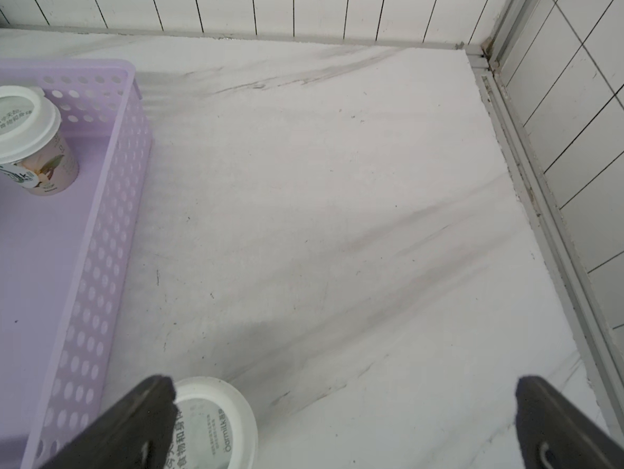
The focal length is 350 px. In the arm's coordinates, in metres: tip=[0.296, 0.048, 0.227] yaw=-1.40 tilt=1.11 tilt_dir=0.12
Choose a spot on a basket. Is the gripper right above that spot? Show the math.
Basket: pixel (87, 331)
Where the gripper would land: (314, 447)
Gap right in the image ≈ -0.164 m
Gap up in the image ≈ 0.058 m
Image right, in the arm's axes = (cos(yaw), sin(yaw)) = (cos(-1.40), sin(-1.40)) = (0.170, -0.985)
Image up, in the arm's axes = (-sin(yaw), cos(yaw)) = (0.985, 0.170)
Move = gap right * image right + gap up * image up = -0.164 * (0.170, -0.985) + 0.058 * (0.985, 0.170) = (0.029, 0.171) m
New position = tip + move = (0.296, 0.048) + (0.029, 0.171) = (0.325, 0.219) m
Distance to move = sqrt(0.029^2 + 0.171^2) = 0.173 m
Lined up (within 0.02 m)? 0.173 >= 0.02, so no
